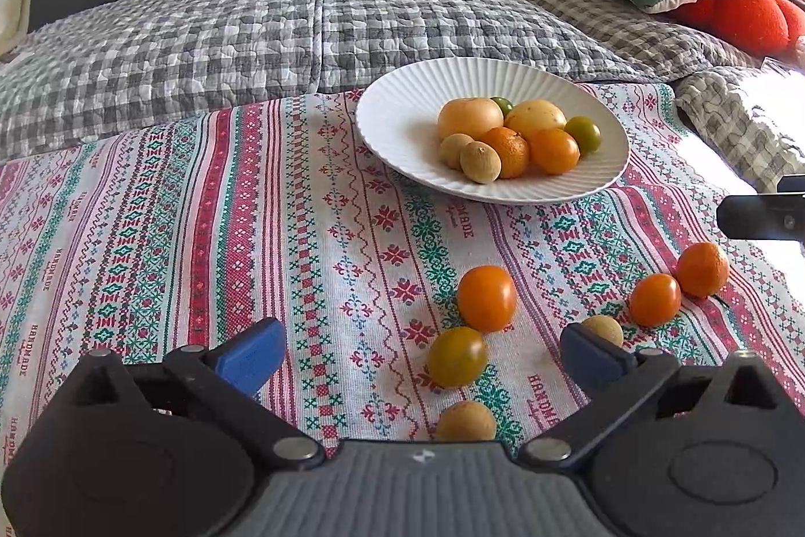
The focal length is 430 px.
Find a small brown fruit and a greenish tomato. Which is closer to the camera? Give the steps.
Small brown fruit: at (466, 419), depth: about 17.2 cm
Greenish tomato: at (457, 355), depth: about 19.5 cm
Comparison: 17.2 < 19.5
Answer: small brown fruit
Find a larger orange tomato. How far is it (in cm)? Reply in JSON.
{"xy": [487, 298], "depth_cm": 22.0}
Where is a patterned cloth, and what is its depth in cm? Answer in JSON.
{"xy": [205, 234], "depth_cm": 25.9}
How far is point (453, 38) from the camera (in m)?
0.421
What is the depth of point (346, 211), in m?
0.285
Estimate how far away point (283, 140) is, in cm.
34.2
